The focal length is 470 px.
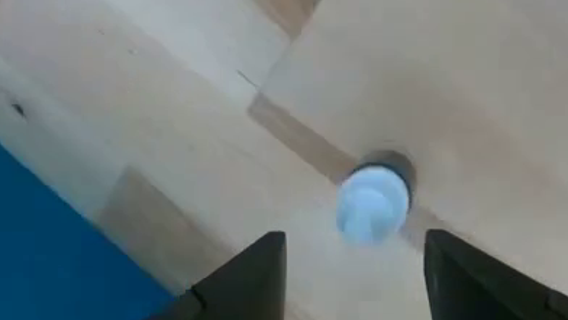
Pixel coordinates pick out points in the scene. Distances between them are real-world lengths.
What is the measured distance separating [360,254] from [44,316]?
93 mm

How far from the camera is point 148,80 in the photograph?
0.162 meters

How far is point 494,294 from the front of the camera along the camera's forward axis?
7.0cm

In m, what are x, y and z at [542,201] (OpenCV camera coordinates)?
(0.073, 0.012, 0.127)

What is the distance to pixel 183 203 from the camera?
167 mm

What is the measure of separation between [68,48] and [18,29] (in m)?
0.022

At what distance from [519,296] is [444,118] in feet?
0.233

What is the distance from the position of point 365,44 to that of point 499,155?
4.9 cm

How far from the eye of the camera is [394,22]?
131 millimetres

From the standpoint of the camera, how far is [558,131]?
0.122 m

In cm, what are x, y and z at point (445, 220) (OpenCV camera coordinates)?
(4.8, 1.8, 13.7)

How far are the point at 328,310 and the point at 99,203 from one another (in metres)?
0.093

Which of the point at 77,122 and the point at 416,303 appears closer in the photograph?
the point at 416,303

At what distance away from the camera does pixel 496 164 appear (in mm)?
129

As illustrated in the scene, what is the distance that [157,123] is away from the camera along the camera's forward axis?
16.4 cm

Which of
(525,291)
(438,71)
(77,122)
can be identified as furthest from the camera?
(77,122)

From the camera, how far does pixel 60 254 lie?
0.156 meters

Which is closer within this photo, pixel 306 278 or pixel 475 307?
pixel 475 307

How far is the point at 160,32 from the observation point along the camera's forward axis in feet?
0.513

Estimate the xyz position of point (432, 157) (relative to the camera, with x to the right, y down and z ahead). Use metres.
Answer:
(0.043, -0.001, 0.134)

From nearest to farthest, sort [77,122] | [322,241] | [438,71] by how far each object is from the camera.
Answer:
[438,71], [322,241], [77,122]

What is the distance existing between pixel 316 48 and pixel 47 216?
0.359 ft

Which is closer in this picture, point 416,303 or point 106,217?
point 416,303
